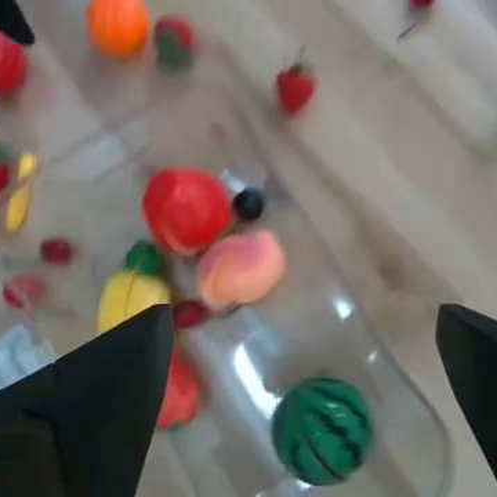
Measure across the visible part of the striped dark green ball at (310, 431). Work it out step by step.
Real span: about 5.9 cm
Edges: (272, 431), (373, 431)
Span in the image = 373 - 272 = 101 px
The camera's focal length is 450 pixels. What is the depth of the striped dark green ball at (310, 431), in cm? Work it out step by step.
Depth = focal length * real span / span in the image = 450 * 5.9 / 101 = 26.3 cm
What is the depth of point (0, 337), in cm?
34.8
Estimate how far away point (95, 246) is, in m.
0.36
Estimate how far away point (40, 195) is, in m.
0.37
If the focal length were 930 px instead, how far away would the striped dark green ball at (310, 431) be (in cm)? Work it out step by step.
Depth = focal length * real span / span in the image = 930 * 5.9 / 101 = 54.3 cm
